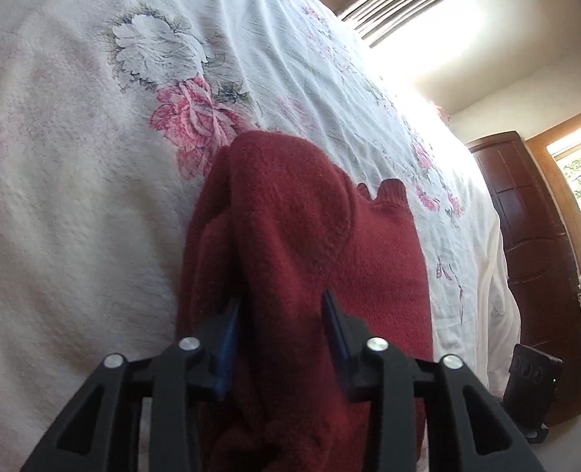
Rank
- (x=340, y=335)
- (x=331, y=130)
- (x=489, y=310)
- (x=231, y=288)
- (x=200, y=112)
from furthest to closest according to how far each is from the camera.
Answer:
(x=489, y=310), (x=331, y=130), (x=200, y=112), (x=231, y=288), (x=340, y=335)

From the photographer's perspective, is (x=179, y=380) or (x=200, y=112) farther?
(x=200, y=112)

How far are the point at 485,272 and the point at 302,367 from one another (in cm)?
94.9

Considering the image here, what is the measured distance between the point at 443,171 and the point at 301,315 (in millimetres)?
1003

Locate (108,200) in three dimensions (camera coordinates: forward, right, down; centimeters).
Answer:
(11.9, -10.4, -2.0)

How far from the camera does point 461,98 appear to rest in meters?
1.594

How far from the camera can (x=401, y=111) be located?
2.584 feet

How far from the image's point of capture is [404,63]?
139.3 cm

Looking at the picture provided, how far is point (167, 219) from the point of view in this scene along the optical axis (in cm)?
14.3

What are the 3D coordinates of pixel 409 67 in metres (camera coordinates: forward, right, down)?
(1.421, 0.870, -1.206)

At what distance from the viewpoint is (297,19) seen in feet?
1.771

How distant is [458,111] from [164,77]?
7.955 ft

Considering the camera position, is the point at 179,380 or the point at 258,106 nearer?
the point at 179,380

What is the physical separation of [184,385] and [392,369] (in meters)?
0.060

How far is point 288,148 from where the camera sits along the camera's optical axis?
0.153 m

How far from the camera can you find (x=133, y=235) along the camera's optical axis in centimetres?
12.5

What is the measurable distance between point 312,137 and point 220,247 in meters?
0.266

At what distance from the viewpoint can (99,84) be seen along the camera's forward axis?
12.9 cm

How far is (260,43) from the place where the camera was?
0.357 meters

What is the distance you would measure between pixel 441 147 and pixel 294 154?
1158 millimetres

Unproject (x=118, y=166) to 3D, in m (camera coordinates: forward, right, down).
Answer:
(0.130, -0.106, -0.043)

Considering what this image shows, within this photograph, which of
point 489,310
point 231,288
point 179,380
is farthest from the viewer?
point 489,310

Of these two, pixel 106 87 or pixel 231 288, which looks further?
pixel 106 87
